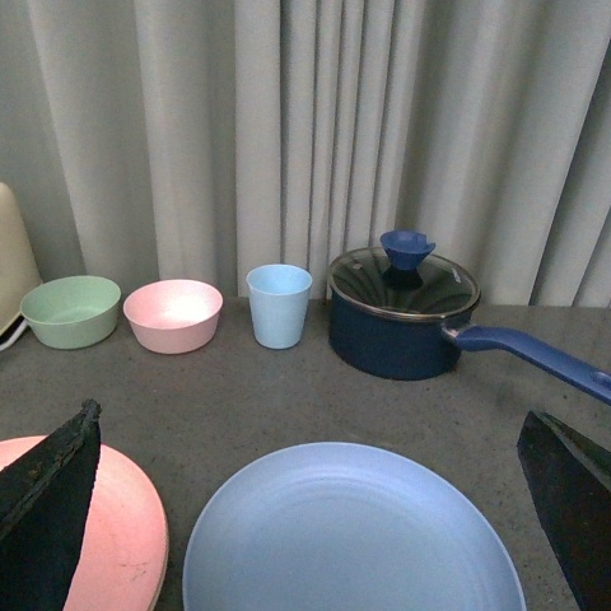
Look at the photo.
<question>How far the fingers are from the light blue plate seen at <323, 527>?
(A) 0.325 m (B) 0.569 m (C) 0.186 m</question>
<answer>A</answer>
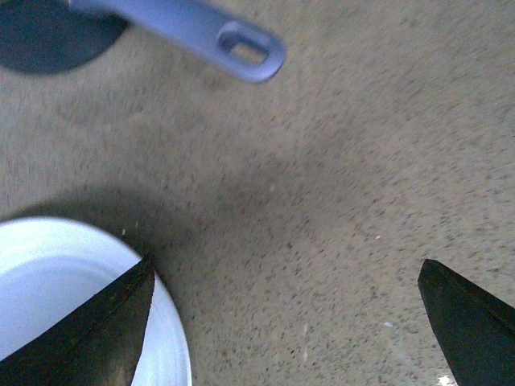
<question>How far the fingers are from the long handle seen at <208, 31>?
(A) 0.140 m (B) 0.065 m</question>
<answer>A</answer>
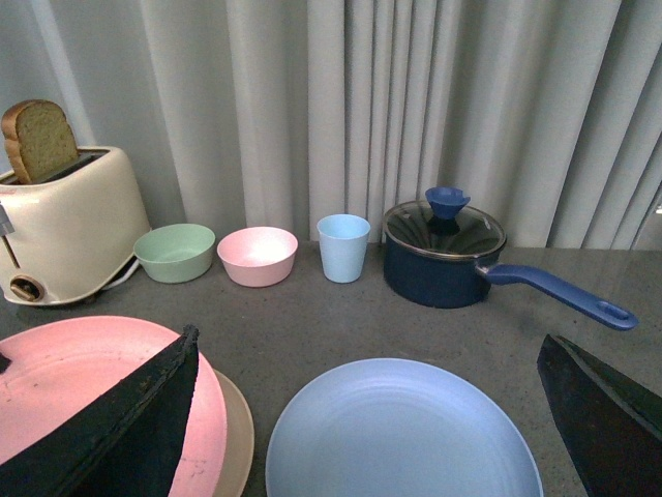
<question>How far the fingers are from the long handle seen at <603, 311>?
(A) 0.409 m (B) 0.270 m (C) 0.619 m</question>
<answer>A</answer>
